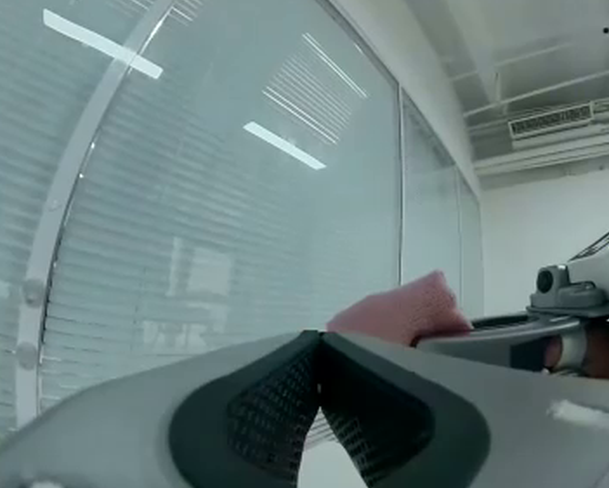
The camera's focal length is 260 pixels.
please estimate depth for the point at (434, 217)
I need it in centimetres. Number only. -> 143.2
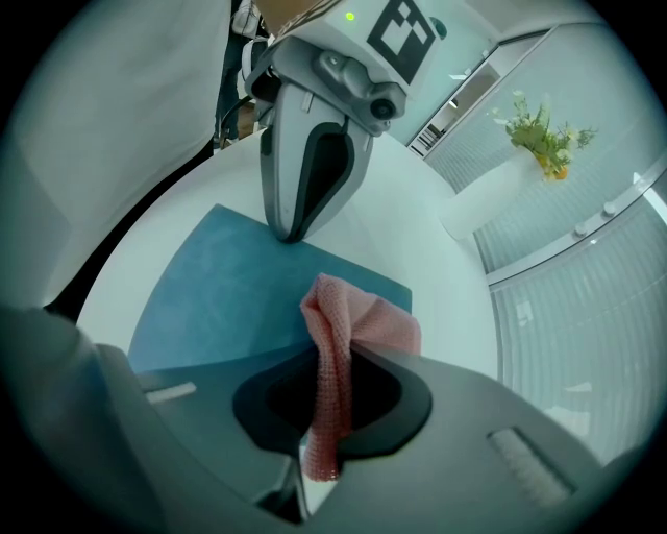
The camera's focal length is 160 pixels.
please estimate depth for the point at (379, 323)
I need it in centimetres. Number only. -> 11.1
